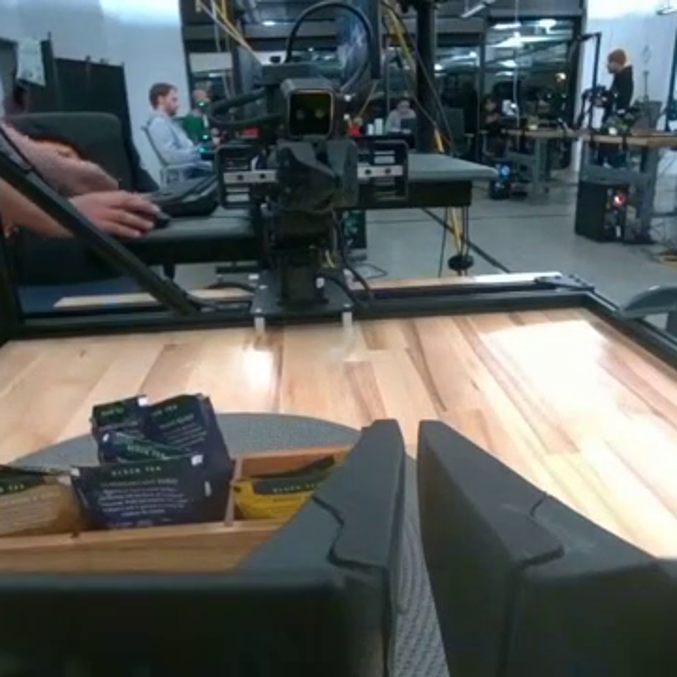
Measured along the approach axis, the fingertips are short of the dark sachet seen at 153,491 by 17 centimeters.
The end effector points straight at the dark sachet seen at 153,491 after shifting 11 centimeters to the left and 13 centimeters down.
